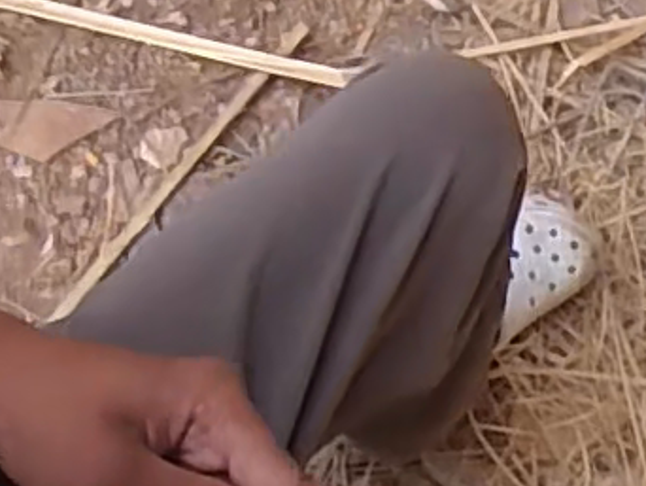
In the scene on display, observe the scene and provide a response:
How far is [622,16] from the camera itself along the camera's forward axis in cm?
108.0

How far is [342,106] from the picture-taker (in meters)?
0.56

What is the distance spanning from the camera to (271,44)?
1.10 metres

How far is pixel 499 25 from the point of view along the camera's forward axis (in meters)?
1.09

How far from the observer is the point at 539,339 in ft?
3.18

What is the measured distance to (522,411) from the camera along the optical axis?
3.059ft

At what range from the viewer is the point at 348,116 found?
1.804 feet

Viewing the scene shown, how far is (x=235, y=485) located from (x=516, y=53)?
2.641 feet

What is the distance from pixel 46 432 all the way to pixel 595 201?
2.469 ft

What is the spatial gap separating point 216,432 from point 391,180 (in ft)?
0.66

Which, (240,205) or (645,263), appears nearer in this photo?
(240,205)

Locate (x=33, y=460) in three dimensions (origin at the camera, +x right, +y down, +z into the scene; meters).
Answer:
(-0.097, 0.073, 0.363)

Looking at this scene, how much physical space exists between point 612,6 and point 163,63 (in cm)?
46.9

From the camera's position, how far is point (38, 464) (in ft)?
1.19

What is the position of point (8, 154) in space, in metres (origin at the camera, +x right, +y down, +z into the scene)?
(-0.311, -0.088, 1.054)

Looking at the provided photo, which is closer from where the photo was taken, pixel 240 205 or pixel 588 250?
pixel 240 205

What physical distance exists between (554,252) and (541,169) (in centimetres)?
13.0

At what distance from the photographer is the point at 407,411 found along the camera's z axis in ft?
2.55

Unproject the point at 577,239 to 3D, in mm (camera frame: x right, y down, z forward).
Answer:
(225, -4, 940)

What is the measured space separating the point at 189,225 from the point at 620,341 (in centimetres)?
51.2
